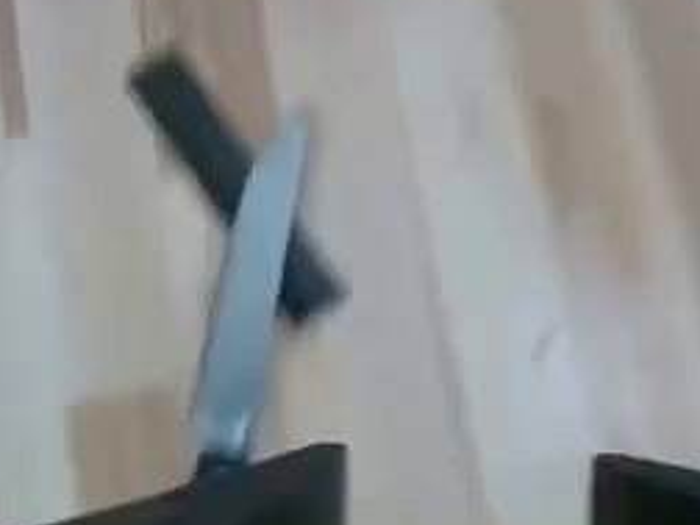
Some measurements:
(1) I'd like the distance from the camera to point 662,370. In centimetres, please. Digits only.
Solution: 30.5
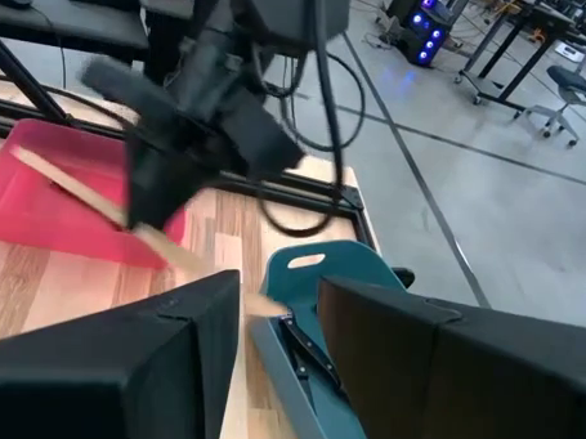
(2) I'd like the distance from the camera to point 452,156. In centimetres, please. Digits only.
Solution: 353.5
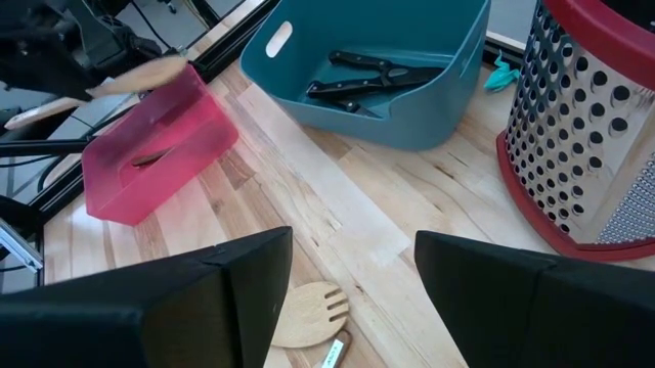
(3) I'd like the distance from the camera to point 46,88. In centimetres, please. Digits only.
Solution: 39.6
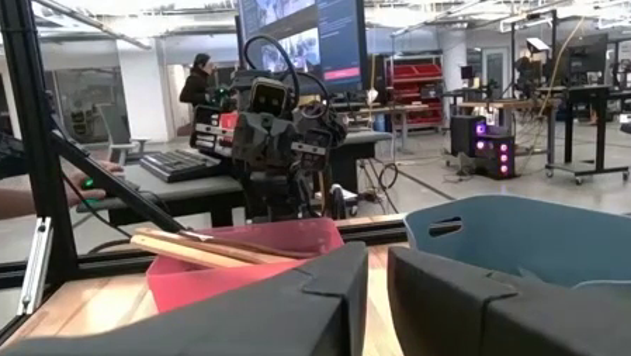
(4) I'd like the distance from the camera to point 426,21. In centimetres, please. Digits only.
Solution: 530.0
